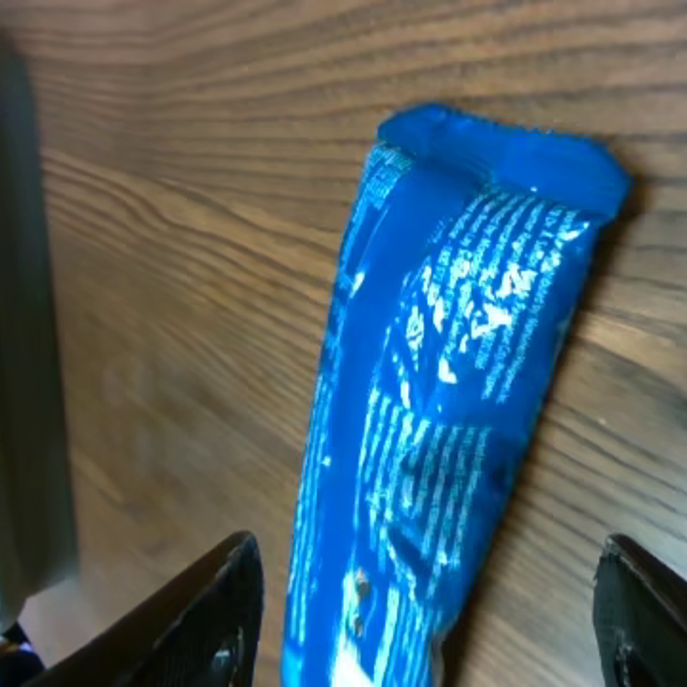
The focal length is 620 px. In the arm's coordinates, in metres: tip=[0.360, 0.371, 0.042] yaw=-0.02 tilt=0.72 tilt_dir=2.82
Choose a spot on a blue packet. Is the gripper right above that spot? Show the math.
Blue packet: at (489, 201)
Where the gripper would land: (578, 461)
Offset right in the picture ≈ -0.010 m
Offset up in the picture ≈ 0.055 m
Picture right, in the arm's axes = (cos(yaw), sin(yaw)) = (cos(-0.02), sin(-0.02)) = (1.000, -0.020)
Picture up, in the arm's axes = (-sin(yaw), cos(yaw)) = (0.020, 1.000)
Move = offset right · picture right + offset up · picture up = -0.010 · (1.000, -0.020) + 0.055 · (0.020, 1.000) = (-0.009, 0.055) m
Target = tip + move = (0.360, 0.371) + (-0.009, 0.055) = (0.351, 0.426) m
Distance to move = √((-0.009)² + 0.055²) = 0.056 m
Lined up (within 0.02 m)? 0.056 ≥ 0.02, so no
